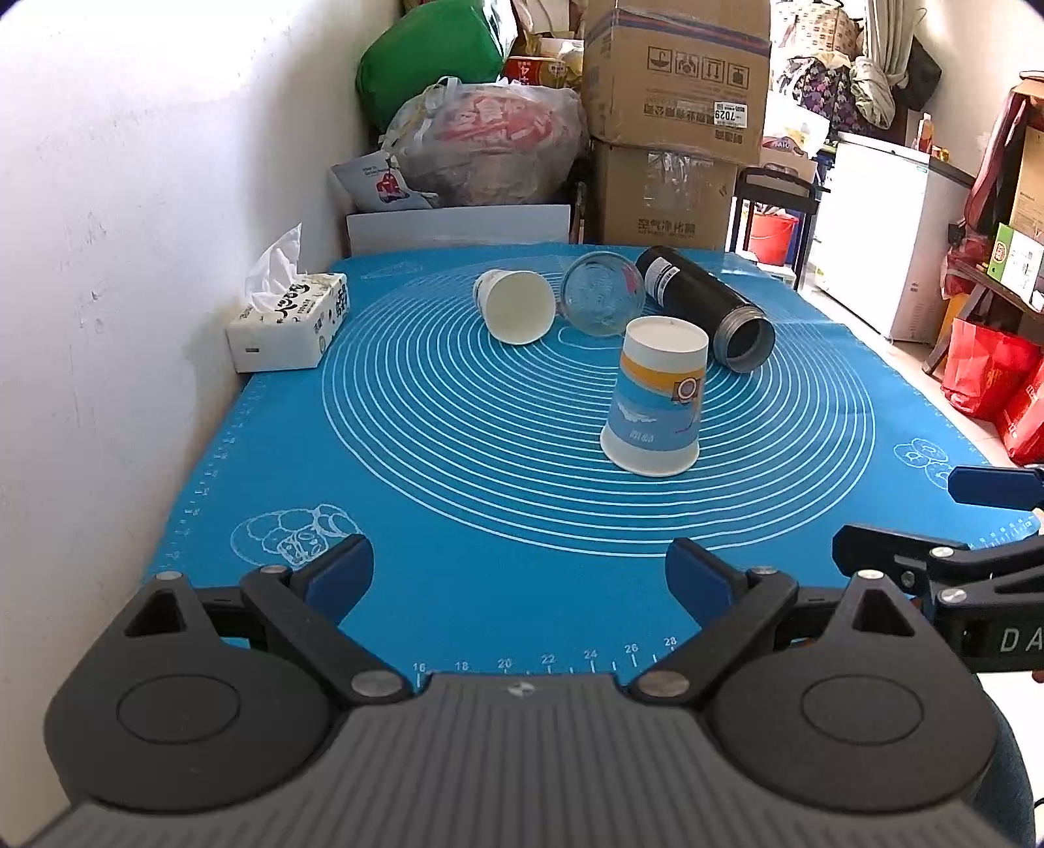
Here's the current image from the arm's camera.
A person stands across from the camera looking straight at it. To that person, is the plain white paper cup @ (514, 307) on the left or right side of the black flask?
Answer:
right
If someone accidentally deleted half the image and the black flask survived, which half went, left or right?
Answer:
left
Where should a robot be, right or left of the tissue box @ (288, 320), to push it away from the side edge of the picture it's nearest?
Answer:
left
In a depth visualization where nearer surfaces are drawn brighter, which would appear darker, the black flask or the printed paper cup @ (658, 395)?
Answer:
the black flask
